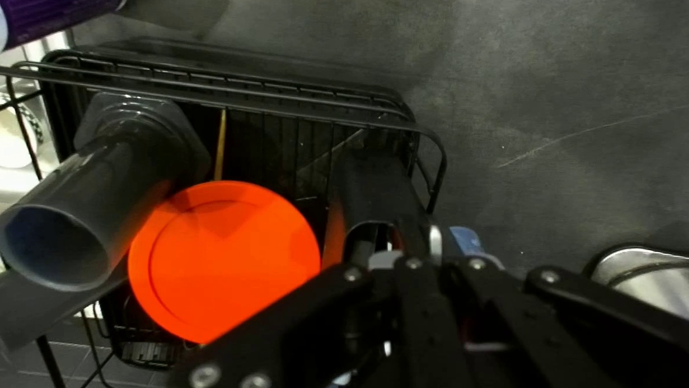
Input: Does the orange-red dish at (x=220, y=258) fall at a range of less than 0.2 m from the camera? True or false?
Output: False.
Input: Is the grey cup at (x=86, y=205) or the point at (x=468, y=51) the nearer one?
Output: The grey cup at (x=86, y=205).
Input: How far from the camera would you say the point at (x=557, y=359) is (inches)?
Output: Approximately 3.2 in.
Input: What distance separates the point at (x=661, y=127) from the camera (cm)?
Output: Approximately 35.9 cm.
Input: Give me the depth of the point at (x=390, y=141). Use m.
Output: Approximately 0.320 m.
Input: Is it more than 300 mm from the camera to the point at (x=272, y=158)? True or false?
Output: True.
